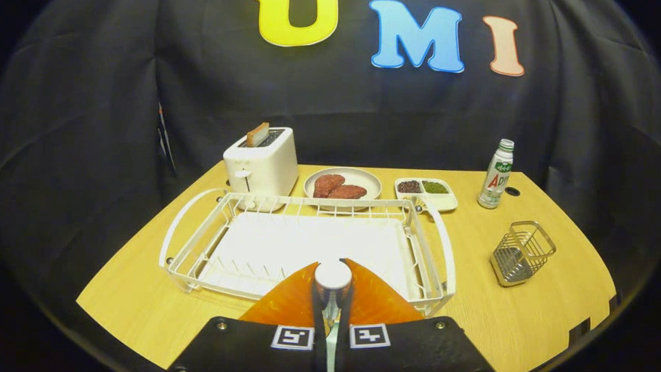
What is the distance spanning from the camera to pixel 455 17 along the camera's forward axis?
569 mm

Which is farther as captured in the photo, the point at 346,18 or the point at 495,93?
the point at 495,93

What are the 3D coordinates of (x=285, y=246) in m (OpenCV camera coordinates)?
(-0.084, 0.131, 0.429)

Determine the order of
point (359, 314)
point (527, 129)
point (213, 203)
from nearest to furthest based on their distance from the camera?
1. point (359, 314)
2. point (213, 203)
3. point (527, 129)

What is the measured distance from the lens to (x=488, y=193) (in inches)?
19.71

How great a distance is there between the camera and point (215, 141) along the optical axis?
814mm

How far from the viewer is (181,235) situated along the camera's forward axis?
43.7 centimetres

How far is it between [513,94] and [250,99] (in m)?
1.027

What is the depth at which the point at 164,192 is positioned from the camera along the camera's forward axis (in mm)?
880

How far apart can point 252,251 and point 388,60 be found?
2.468 feet

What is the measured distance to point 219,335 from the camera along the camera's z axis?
0.205ft

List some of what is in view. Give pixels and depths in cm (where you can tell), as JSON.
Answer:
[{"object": "bottle", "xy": [496, 175], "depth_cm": 46.9}, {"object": "toaster", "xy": [262, 164], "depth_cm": 46.1}, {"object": "white dish rack", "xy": [213, 240], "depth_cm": 42.3}, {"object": "wooden table", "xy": [541, 313]}, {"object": "spoon", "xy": [333, 277]}, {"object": "wire basket", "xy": [522, 253]}]

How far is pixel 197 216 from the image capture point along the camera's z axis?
0.500 m

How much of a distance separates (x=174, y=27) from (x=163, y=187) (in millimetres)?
787

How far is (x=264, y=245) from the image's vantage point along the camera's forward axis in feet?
1.410

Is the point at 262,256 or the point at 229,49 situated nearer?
the point at 262,256

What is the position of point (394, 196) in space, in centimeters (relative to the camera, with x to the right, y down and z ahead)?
(16.5, 3.3, 59.8)

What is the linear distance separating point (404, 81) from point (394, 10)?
31.3 centimetres
